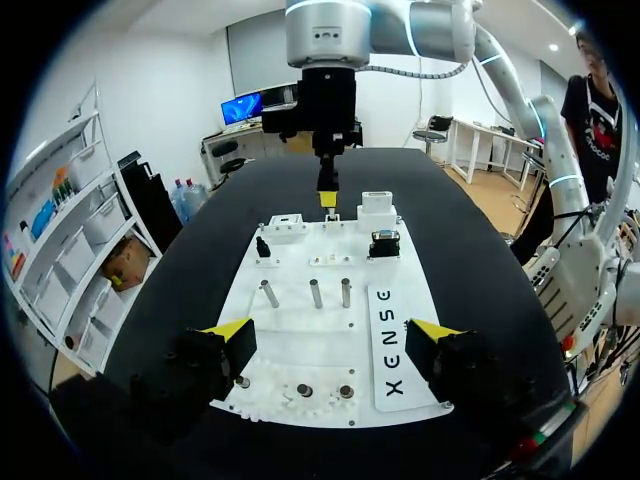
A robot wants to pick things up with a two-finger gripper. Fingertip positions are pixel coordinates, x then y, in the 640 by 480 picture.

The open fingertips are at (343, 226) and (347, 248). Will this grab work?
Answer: No

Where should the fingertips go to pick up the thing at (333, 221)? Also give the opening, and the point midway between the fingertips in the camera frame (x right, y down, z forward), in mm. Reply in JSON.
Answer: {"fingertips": [[314, 225], [352, 225]], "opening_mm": 61, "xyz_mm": [5, -30, 338]}

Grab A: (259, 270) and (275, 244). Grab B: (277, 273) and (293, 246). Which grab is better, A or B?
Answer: A

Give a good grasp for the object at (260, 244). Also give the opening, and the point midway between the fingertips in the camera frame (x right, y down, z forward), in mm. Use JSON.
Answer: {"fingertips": [[253, 261], [278, 252]], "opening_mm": 38, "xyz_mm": [-89, 17, 282]}

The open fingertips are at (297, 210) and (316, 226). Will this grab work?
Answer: No

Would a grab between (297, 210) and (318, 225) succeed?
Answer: No

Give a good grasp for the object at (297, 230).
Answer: [[262, 231], [310, 227]]

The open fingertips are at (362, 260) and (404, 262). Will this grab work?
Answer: No

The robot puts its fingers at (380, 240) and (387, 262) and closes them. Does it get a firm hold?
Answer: Yes

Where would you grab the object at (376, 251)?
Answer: [[360, 260], [404, 243]]

